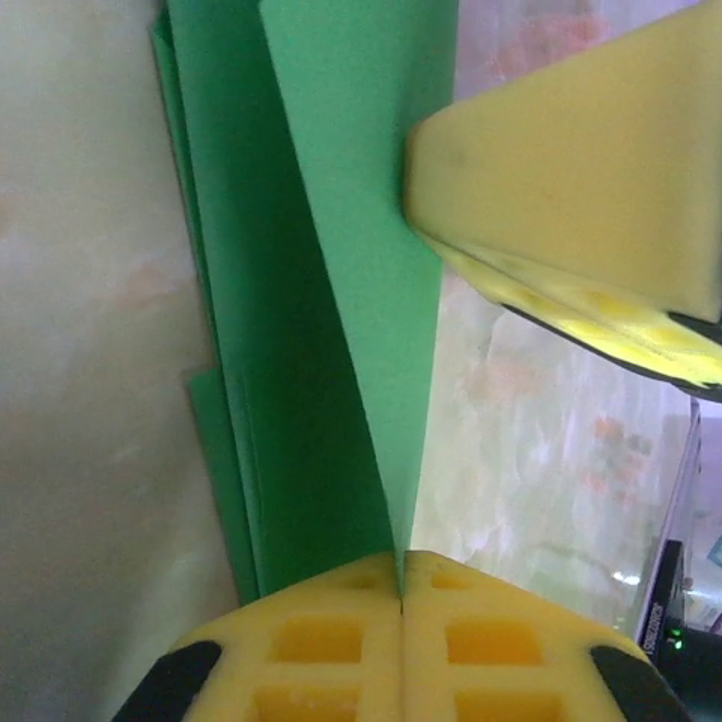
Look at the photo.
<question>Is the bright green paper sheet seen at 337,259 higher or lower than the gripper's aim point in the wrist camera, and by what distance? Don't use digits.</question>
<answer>Five centimetres up</answer>
